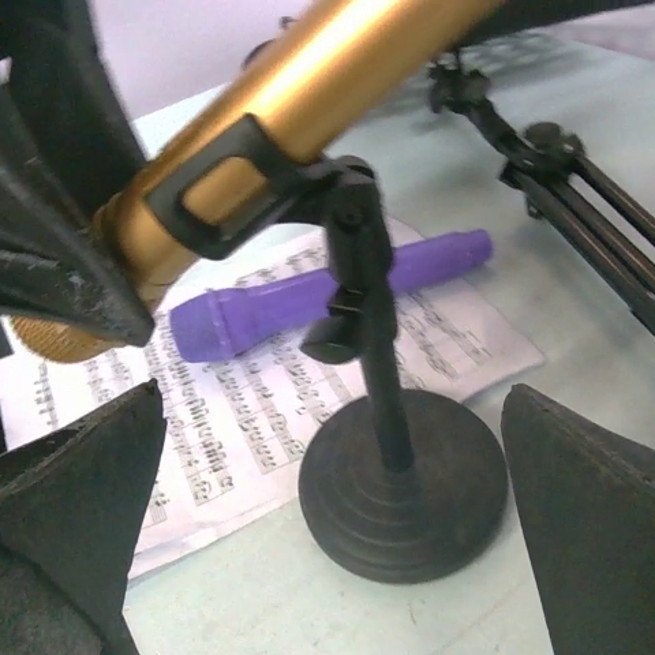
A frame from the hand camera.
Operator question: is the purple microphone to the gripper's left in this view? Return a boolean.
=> True
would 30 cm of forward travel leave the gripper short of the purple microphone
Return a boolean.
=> False
